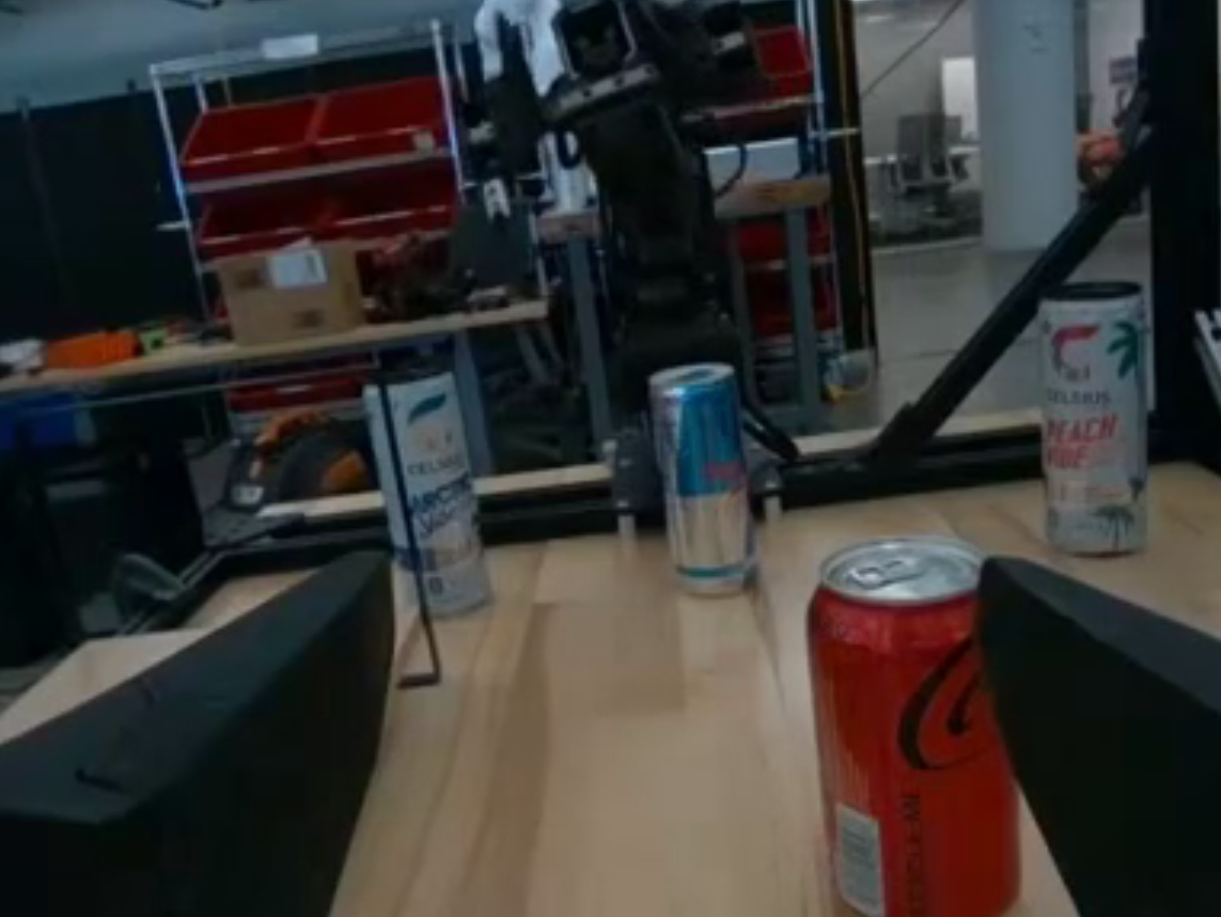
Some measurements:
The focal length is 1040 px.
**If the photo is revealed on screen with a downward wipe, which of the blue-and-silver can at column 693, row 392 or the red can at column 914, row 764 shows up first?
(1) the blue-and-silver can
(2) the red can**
1

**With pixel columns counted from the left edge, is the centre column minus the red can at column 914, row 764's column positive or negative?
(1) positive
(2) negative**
2

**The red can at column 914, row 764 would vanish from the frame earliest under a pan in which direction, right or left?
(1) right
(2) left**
2

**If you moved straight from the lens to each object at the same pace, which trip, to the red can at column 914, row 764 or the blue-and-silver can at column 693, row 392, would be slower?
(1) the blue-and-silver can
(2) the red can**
1

